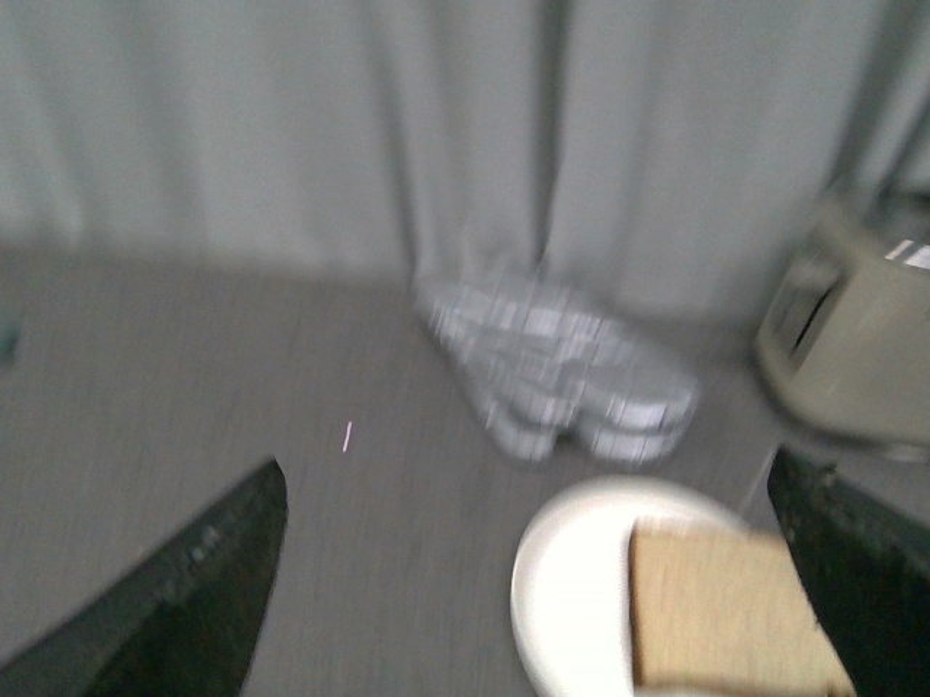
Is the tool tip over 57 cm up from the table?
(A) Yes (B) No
B
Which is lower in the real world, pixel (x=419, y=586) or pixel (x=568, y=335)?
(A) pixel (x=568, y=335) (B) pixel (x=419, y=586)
B
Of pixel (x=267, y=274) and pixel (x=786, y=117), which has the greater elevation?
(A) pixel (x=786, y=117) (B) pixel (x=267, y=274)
A
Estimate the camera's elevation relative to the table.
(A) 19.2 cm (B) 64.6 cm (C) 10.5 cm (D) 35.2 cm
D
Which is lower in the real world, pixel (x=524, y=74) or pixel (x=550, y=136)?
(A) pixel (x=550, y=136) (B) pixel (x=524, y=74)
A
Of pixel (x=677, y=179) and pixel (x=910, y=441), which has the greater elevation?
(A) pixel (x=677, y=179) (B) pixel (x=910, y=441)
A
